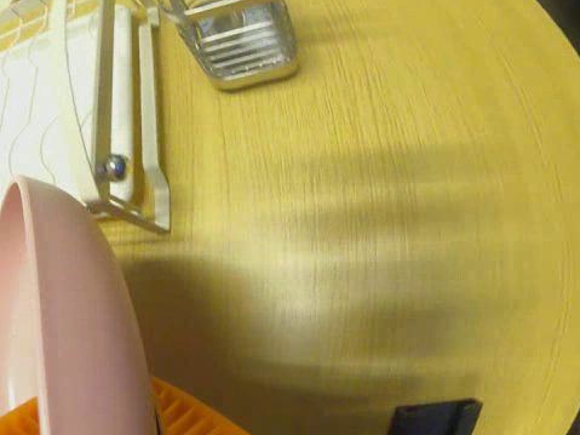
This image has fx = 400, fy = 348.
the table located at 412,176 distance from viewpoint = 23.9 cm
pixel 412,268/pixel 125,6 farther from lens = pixel 125,6
plate visible = yes
the dish rack depth from viewpoint = 30.7 cm
pixel 97,84 → pixel 120,61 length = 11.6 cm
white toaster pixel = not visible
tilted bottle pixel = no tilted bottle in this image
